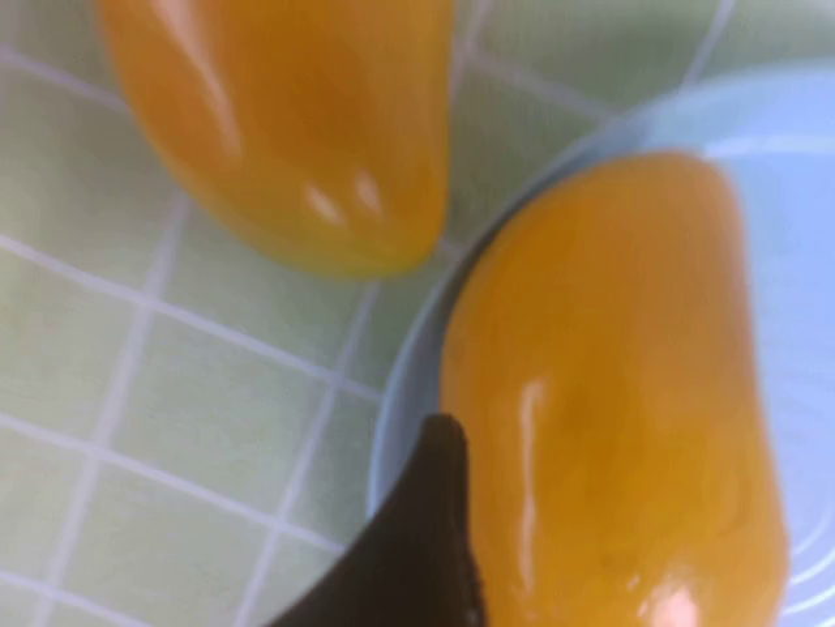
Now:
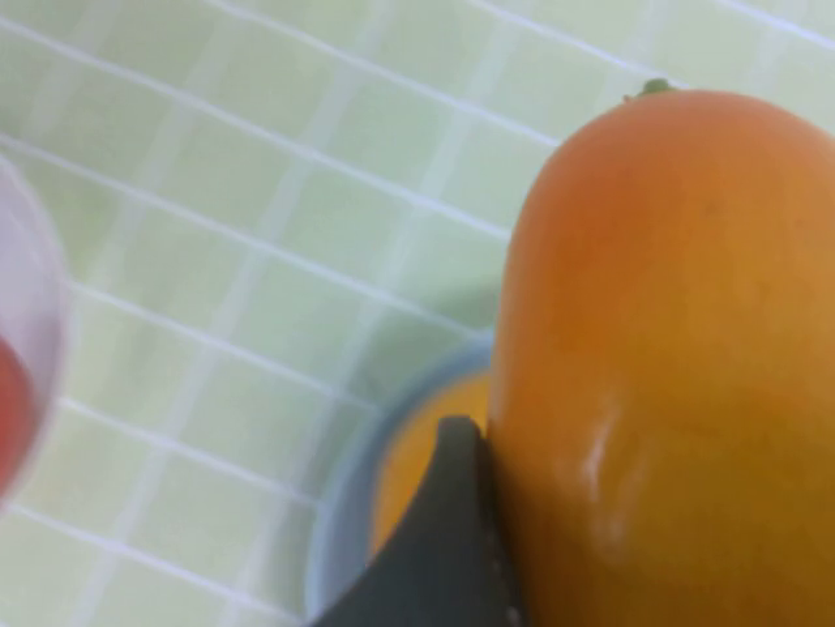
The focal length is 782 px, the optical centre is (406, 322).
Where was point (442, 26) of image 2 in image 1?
out of view
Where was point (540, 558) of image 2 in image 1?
moved
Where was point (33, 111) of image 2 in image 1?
out of view
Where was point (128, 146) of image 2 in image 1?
out of view
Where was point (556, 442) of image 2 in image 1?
moved
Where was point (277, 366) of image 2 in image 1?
hidden
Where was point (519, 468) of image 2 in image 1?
moved
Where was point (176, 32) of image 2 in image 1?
out of view
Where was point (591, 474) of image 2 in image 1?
moved
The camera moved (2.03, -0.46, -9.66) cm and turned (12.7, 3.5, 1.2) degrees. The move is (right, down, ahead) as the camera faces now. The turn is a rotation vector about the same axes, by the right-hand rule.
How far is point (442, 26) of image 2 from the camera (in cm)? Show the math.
Same point in image 1: out of view, so can't triangulate
Depth ≈ 29.9 cm
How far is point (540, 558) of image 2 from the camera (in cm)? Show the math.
Same point in image 1: it moved, so can't triangulate
Depth ≈ 9.2 cm
